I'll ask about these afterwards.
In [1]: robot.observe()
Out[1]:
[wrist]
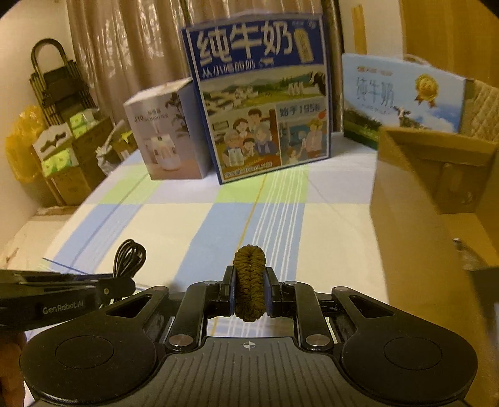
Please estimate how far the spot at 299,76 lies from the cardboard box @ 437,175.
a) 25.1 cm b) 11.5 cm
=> a)
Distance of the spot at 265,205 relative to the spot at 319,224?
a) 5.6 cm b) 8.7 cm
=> b)
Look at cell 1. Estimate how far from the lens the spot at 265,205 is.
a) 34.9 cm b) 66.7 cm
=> a)
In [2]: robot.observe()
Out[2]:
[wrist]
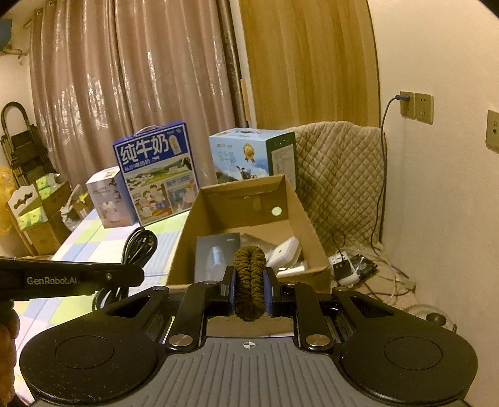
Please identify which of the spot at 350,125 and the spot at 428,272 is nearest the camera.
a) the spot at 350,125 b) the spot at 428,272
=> b)
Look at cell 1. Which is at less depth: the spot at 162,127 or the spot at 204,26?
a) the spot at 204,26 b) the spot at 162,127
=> a)
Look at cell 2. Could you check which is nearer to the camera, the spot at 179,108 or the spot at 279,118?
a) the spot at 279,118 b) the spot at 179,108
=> a)
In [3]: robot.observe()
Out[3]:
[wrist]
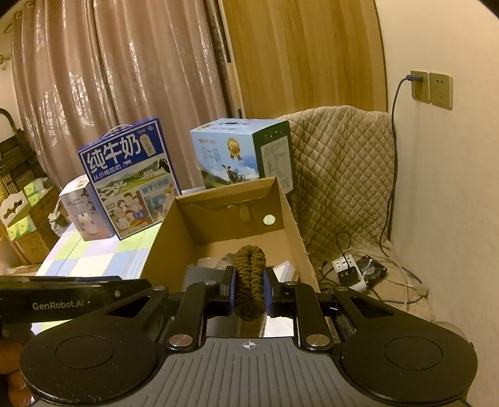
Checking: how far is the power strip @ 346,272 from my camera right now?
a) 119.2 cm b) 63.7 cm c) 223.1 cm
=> b)
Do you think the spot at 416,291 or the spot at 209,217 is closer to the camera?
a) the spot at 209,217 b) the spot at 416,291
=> a)
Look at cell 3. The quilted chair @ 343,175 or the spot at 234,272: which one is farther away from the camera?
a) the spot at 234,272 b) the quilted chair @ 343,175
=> b)
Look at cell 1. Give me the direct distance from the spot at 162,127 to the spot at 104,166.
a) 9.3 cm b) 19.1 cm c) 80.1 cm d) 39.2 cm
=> c)
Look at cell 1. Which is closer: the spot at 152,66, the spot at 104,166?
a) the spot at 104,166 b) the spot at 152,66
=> a)
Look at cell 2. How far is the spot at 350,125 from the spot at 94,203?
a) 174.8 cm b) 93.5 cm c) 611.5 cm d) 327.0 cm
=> b)
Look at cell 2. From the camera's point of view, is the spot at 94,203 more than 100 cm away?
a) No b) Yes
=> a)
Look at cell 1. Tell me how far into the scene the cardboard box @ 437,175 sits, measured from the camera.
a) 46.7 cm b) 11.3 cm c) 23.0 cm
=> c)
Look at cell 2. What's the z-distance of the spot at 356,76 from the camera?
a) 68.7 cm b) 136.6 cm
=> a)
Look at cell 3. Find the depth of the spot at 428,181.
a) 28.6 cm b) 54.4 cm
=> b)
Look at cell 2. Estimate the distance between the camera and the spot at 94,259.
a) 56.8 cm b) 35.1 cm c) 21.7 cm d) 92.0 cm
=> a)
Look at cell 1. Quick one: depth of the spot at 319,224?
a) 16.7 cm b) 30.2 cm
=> b)
